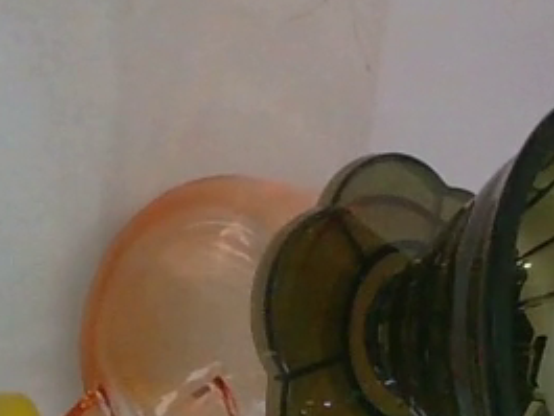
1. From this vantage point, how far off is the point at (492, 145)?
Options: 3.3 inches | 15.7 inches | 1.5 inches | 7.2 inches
15.7 inches
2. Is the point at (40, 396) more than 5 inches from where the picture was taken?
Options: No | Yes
Yes
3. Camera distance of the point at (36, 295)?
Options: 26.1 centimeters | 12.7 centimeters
26.1 centimeters
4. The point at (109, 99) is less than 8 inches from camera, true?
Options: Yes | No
No
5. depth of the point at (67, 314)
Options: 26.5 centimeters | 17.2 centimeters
26.5 centimeters
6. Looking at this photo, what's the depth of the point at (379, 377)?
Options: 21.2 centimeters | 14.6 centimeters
21.2 centimeters
